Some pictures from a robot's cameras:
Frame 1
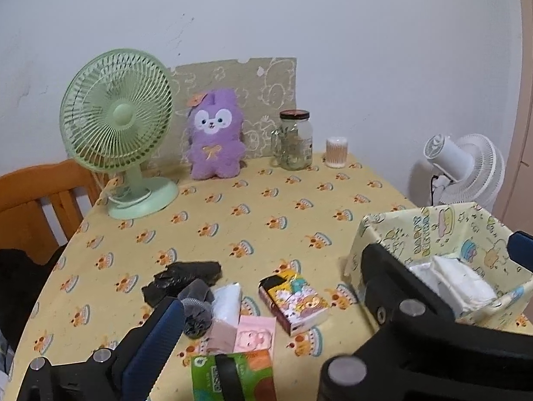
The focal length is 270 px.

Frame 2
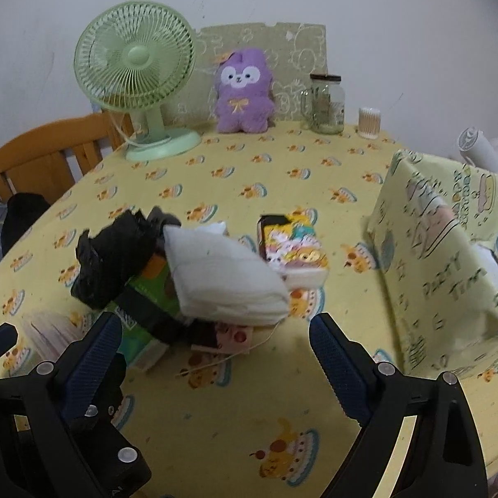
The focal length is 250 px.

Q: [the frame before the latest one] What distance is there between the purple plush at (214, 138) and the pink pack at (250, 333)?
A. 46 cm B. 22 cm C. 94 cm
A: A
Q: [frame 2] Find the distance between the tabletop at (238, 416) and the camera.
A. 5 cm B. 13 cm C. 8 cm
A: B
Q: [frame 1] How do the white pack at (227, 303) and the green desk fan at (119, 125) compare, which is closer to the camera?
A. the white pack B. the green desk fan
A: A
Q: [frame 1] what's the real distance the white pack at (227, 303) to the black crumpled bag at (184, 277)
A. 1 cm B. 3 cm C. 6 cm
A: C
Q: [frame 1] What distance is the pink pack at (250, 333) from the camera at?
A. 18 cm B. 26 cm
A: B
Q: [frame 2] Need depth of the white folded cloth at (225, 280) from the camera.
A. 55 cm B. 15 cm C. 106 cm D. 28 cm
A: B
